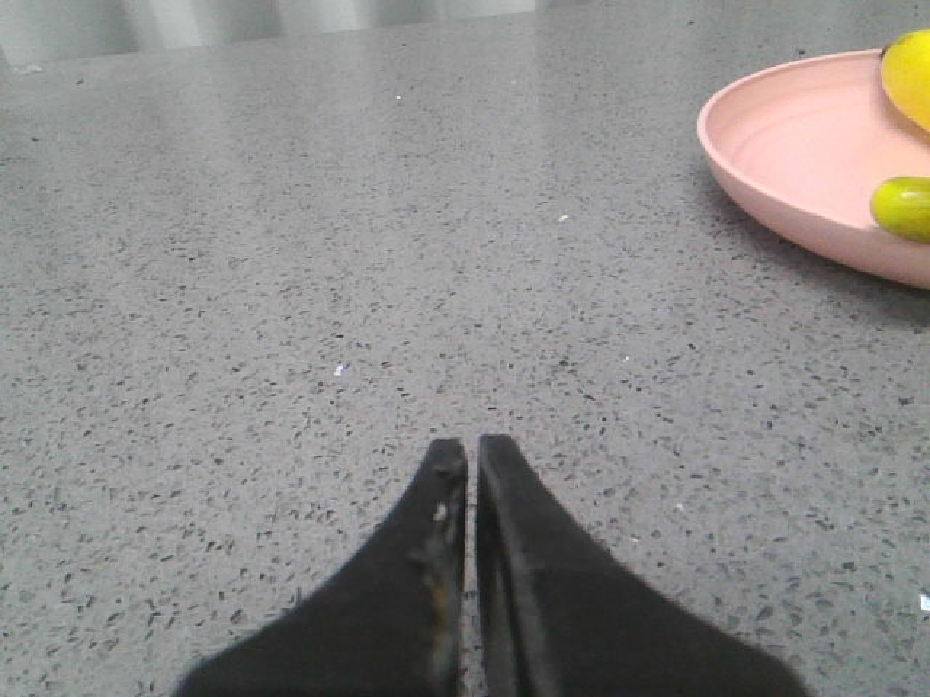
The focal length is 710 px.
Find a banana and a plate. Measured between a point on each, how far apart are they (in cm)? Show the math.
Banana: pixel (904, 208), depth ≈ 18.6 cm
Plate: pixel (792, 145), depth ≈ 31.5 cm
Gap across the image ≈ 5.6 cm
Depth gap = 31.5 - 18.6 = 12.9 cm
Straight-line distance = sqrt(gap across the image^2 + depth gap^2) = sqrt(5.6^2 + 12.9^2) = 14.1 cm
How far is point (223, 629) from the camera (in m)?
0.155
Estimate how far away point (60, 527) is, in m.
0.183
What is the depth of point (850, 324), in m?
0.218
